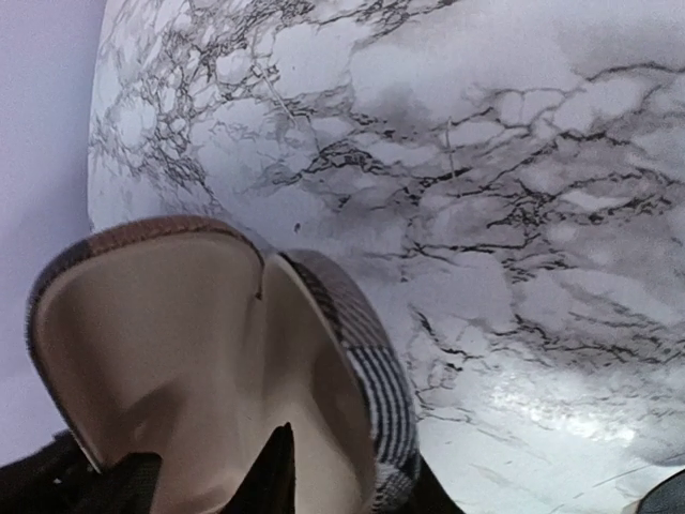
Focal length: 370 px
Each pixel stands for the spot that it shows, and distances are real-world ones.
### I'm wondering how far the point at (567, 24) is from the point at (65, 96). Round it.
About 0.63 m apart.

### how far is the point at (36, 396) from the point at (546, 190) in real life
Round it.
About 0.73 m apart.

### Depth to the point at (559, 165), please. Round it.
Looks like 0.10 m.

